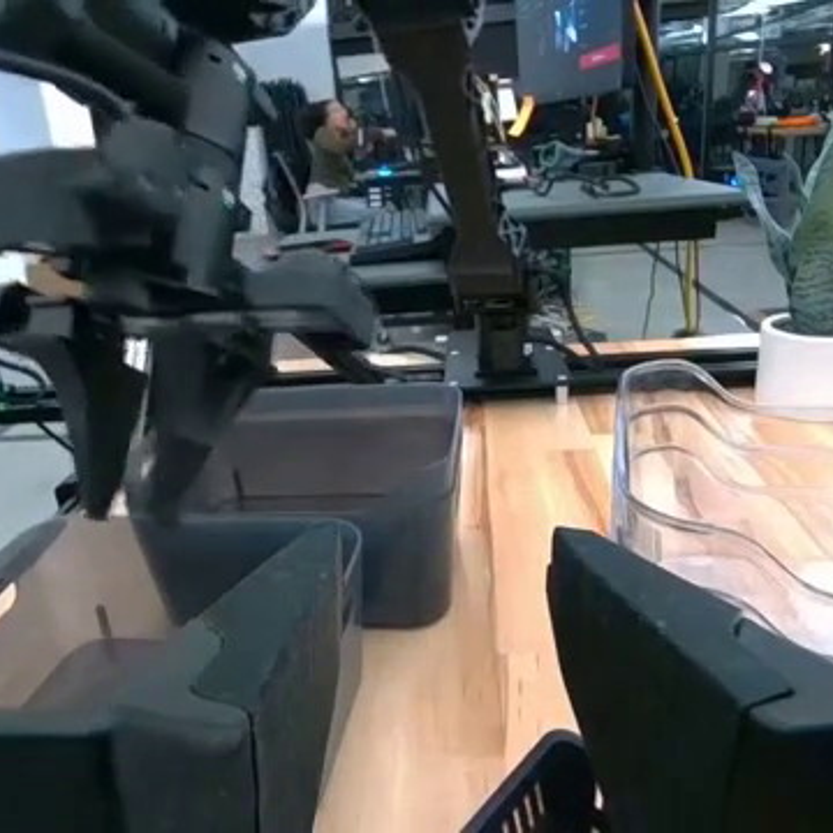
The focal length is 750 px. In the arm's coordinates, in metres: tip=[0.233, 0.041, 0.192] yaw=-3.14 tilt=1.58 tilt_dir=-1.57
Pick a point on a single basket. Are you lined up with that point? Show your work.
Single basket: at (112, 625)
Spot straight below the gripper: below the image
Offset right in the image: about -0.193 m
Offset up in the image: about 0.288 m
Image right, in the arm's axes = (cos(yaw), sin(yaw)) = (cos(-3.14), sin(-3.14)) = (-1.000, -0.002)
Image up, in the arm's axes = (-sin(yaw), cos(yaw)) = (0.002, -1.000)
Move = offset right * image right + offset up * image up = -0.193 * (-1.000, -0.002) + 0.288 * (0.002, -1.000) = (0.194, -0.288) m
Target = tip + move = (0.233, 0.041) + (0.194, -0.288) = (0.427, -0.247) m
Distance to move = sqrt(0.194^2 + (-0.288)^2) = 0.347 m
Lined up (within 0.02 m)? 0.347 >= 0.02, so no
